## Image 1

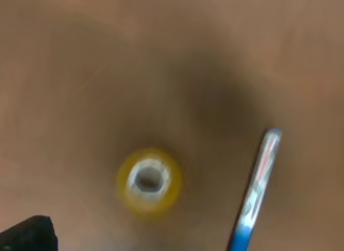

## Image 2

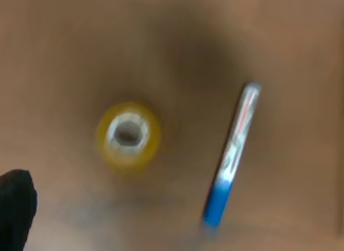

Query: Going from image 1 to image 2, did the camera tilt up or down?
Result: down
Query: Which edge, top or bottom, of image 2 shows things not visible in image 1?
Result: bottom
